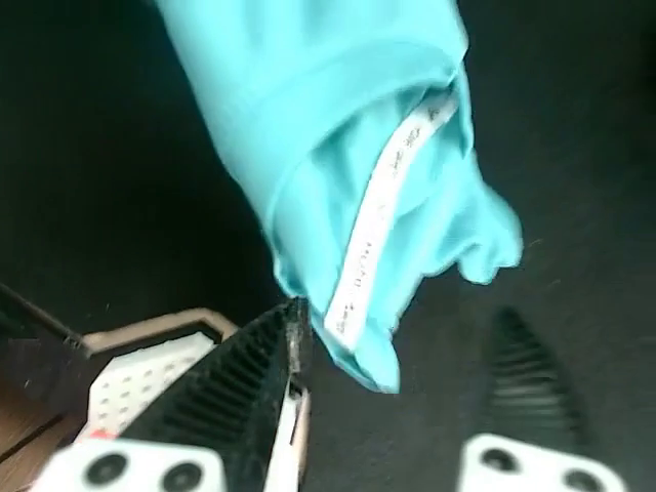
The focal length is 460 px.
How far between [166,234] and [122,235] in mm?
21

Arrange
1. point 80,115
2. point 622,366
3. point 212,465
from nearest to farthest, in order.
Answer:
1. point 212,465
2. point 80,115
3. point 622,366

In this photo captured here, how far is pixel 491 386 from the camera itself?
94mm

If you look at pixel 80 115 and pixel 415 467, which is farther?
pixel 415 467

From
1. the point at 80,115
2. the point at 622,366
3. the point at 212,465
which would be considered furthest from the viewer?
the point at 622,366

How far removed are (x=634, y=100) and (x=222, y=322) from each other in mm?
229

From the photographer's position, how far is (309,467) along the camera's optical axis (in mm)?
268

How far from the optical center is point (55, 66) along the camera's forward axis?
0.206 meters

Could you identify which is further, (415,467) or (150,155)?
(415,467)

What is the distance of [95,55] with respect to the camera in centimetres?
20.6

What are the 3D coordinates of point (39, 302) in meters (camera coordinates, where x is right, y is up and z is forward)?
(-0.141, -0.031, 0.233)

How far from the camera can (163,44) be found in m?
0.206

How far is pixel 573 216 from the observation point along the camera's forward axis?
0.238 m

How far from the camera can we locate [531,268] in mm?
245

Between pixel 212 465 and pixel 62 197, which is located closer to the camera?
pixel 212 465

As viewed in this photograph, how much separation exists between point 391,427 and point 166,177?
18.2 centimetres

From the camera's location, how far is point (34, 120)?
0.693ft

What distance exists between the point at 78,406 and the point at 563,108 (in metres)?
0.285

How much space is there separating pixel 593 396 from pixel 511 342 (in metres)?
0.207

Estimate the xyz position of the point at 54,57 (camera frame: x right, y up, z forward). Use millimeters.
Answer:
(-118, 80, 205)

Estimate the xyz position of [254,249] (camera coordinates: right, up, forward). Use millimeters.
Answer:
(-34, -5, 233)

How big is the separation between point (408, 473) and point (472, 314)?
0.103 meters

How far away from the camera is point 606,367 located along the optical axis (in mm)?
263
